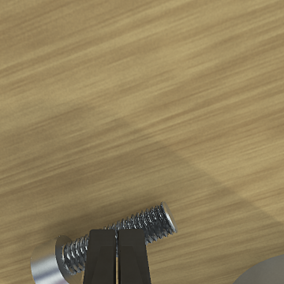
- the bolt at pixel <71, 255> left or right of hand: Left.
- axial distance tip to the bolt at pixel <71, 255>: 0.008 meters.
